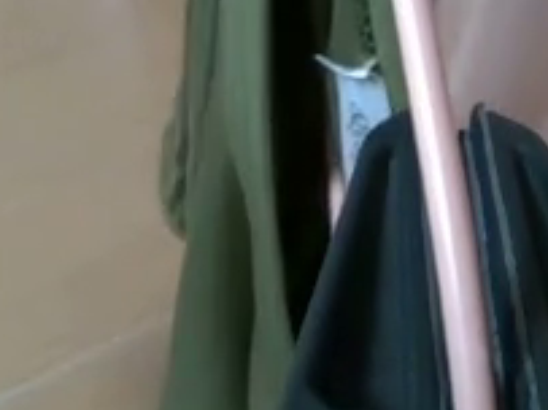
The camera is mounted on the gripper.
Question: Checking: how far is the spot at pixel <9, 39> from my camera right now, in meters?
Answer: 1.434 meters

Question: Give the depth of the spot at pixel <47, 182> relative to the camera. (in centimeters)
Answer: 127.7 centimeters

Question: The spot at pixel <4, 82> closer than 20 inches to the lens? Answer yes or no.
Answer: No

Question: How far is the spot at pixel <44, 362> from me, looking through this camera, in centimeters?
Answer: 113.1 centimeters

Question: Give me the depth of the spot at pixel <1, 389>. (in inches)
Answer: 44.0 inches

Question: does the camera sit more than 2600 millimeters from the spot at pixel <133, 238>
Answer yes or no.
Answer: No

